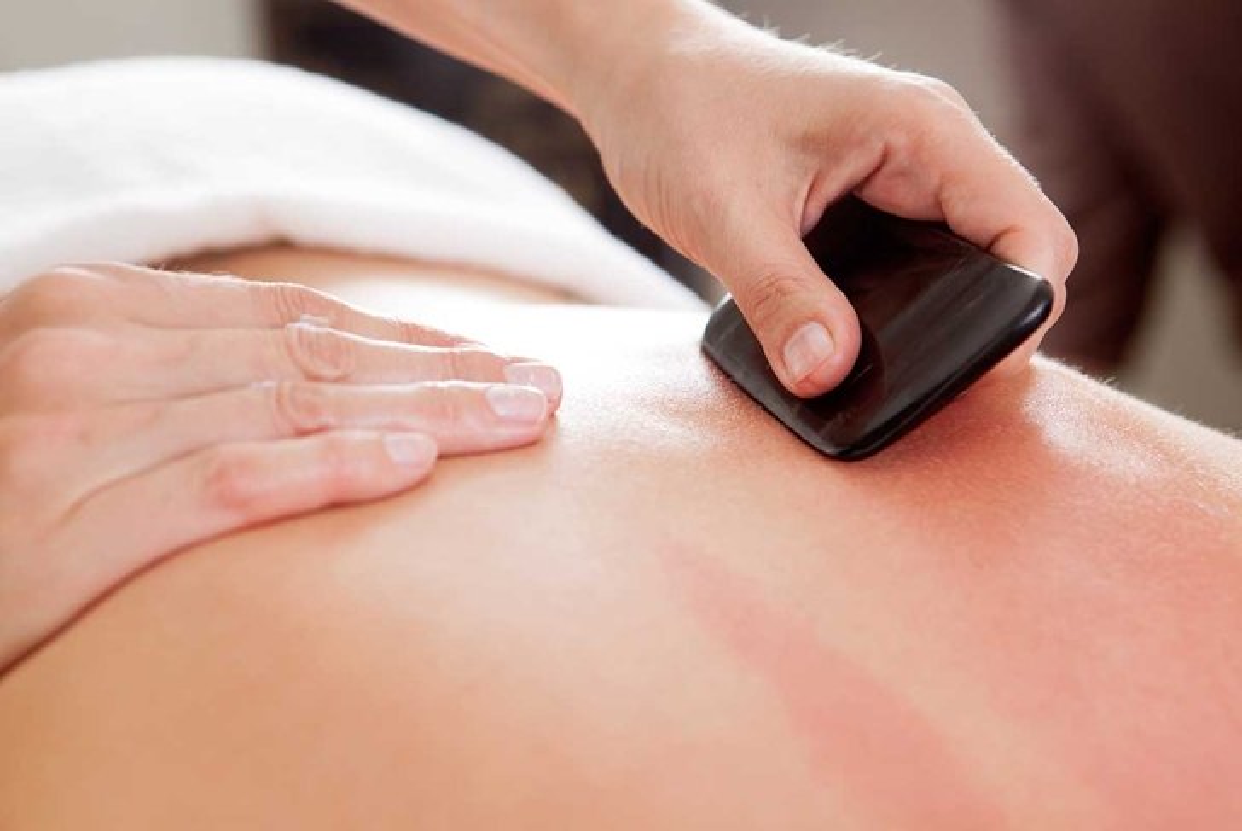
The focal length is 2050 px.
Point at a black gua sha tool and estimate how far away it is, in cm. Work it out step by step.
Pixel: (901, 330)
Edges: (748, 391), (1027, 272)
Span in the image = √((1027 − 748)² + (391 − 272)²) = 303 px
Actual span ≈ 6.3 cm
Depth = focal length × actual span / span in the image = 2050 × 6.3 / 303 = 42.6 cm
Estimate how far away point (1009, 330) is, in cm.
40.3
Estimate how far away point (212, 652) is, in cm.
37.9
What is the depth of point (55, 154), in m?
0.54
